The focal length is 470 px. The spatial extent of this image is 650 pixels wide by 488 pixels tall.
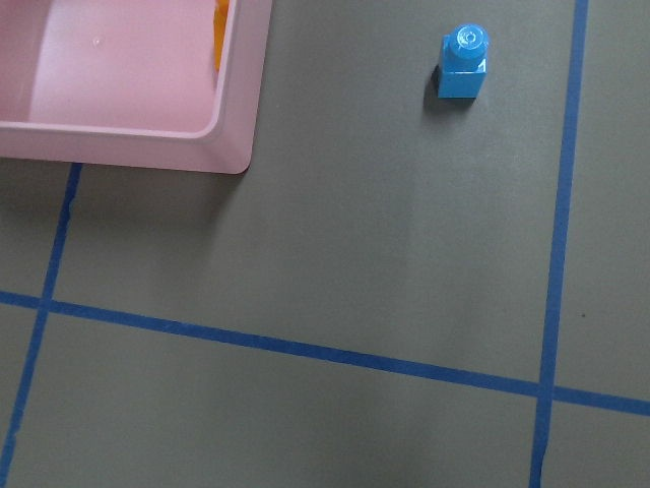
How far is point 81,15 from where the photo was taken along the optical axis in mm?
426

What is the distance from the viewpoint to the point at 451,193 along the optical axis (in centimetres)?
36.2

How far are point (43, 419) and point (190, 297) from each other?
15.0 centimetres

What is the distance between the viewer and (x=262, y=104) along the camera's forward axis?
0.392m

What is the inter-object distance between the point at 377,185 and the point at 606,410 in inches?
8.95

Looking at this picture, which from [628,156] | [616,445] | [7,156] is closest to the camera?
[616,445]

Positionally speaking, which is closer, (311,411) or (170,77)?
(311,411)

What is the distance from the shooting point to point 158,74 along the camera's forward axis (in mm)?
407

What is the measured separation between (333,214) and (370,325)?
0.091m

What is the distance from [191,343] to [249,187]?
13.1 centimetres

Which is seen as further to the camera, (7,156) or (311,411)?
(7,156)

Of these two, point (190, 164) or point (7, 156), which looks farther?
point (7, 156)

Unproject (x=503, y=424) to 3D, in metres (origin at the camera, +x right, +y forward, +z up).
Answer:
(0.124, 0.330, -0.128)

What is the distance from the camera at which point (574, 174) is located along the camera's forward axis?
0.354 meters

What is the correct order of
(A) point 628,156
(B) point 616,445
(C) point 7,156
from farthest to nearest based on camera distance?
(C) point 7,156
(A) point 628,156
(B) point 616,445

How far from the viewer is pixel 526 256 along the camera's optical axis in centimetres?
34.7

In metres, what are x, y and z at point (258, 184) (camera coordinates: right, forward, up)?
(-0.055, 0.381, 0.047)

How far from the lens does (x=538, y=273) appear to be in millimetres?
344

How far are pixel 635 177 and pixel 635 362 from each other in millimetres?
135

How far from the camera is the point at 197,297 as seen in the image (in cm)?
37.1

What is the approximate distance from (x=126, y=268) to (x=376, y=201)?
0.209 metres

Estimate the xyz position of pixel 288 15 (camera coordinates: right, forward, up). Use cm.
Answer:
(-3.2, 40.4, 19.5)

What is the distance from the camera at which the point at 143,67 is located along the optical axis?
0.410 metres
